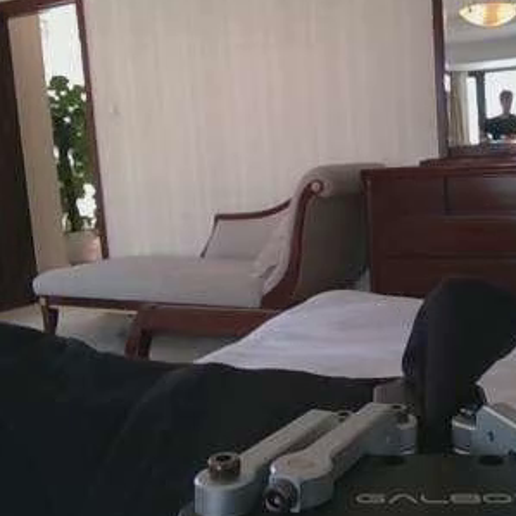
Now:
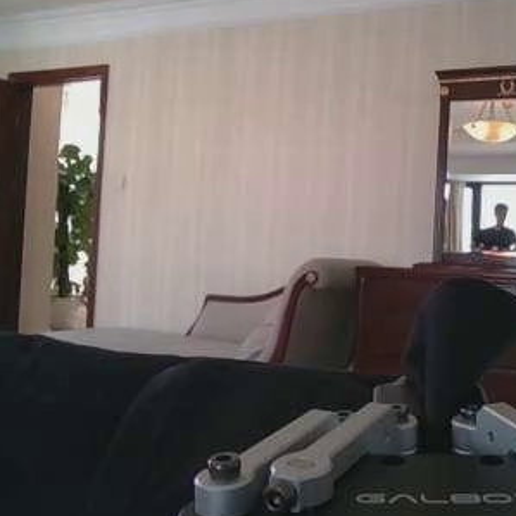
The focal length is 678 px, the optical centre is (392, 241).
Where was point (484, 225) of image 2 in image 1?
[490, 114]
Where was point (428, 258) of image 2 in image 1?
[435, 153]
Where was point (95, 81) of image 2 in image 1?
[70, 5]
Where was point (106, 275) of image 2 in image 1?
[113, 205]
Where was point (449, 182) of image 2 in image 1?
[449, 73]
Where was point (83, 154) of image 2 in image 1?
[72, 84]
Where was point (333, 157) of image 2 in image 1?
[326, 59]
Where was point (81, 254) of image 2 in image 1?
[88, 187]
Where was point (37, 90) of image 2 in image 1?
[11, 21]
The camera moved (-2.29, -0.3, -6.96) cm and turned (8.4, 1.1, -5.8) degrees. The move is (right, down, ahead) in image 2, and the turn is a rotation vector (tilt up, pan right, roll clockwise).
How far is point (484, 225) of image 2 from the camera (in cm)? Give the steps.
Match in image 1: (490, 114)
Lens distortion: small
With the camera's turn undone = (490, 114) rotated by (-8.4, -1.1, 5.8) degrees = (482, 225)
Disparity in x = 482 - 484 = -2 px, too small to triangulate
Depth by eye ≈ 338.7 cm
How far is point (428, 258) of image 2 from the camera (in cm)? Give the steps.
Match in image 1: (435, 153)
Lens distortion: small
With the camera's turn undone = (435, 153) rotated by (-8.4, -1.1, 5.8) degrees = (425, 257)
Disparity in x = 425 - 428 = -3 px, too small to triangulate
Depth by eye ≈ 352.2 cm
